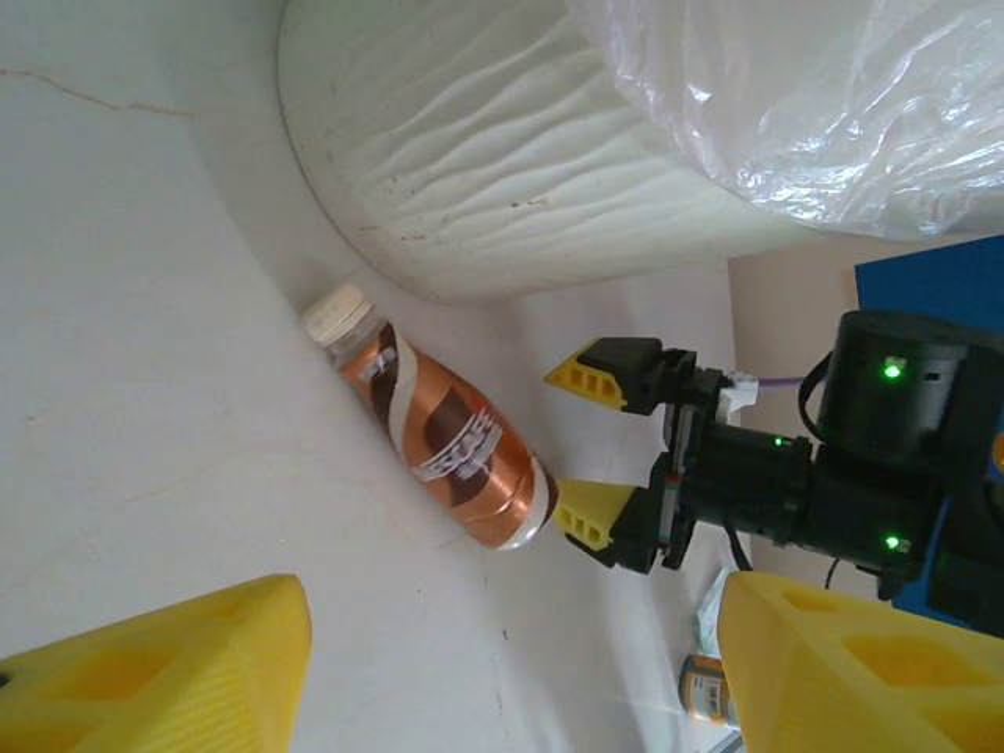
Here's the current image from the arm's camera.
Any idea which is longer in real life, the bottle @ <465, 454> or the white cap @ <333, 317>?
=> the bottle
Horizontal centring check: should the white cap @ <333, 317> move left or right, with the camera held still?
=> right
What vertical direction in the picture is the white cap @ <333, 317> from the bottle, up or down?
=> up
